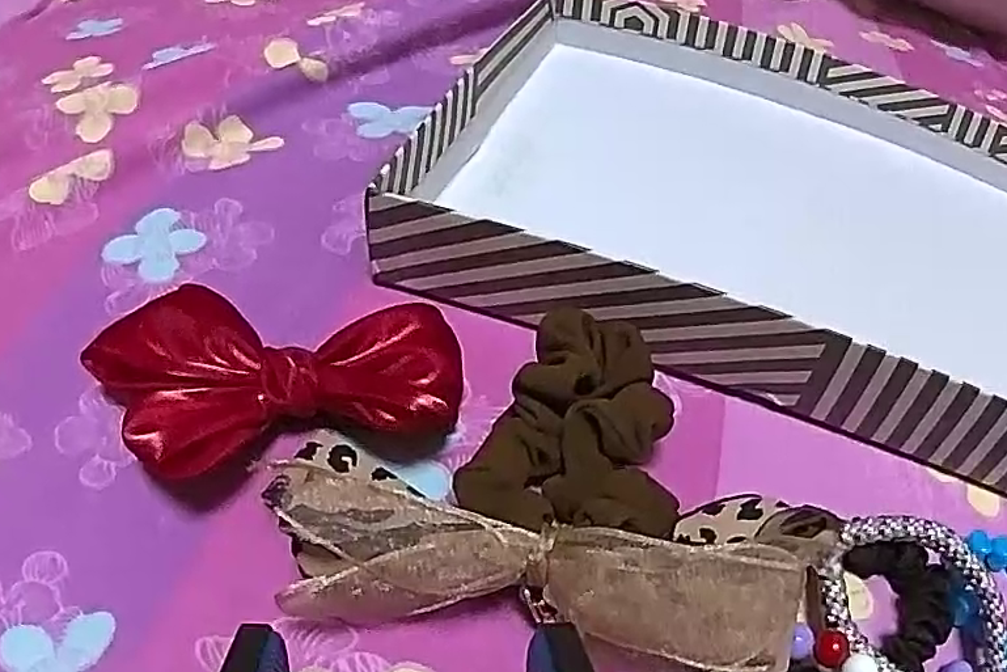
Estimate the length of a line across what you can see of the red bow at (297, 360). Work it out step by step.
True size ≈ 10.2 cm
Endpoints: (113, 395), (451, 331)
Apparent size = √((451 − 113)² + (395 − 331)²) = 344 px
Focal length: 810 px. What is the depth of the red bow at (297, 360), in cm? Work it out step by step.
Depth = focal length × true size / apparent size = 810 × 10.2 / 344 = 24.0 cm
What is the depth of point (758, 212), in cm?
29.8
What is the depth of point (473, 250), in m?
0.240
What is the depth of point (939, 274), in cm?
27.9
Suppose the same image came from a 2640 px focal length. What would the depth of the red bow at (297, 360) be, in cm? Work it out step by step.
Depth = focal length × true size / apparent size = 2640 × 10.2 / 344 = 78.3 cm
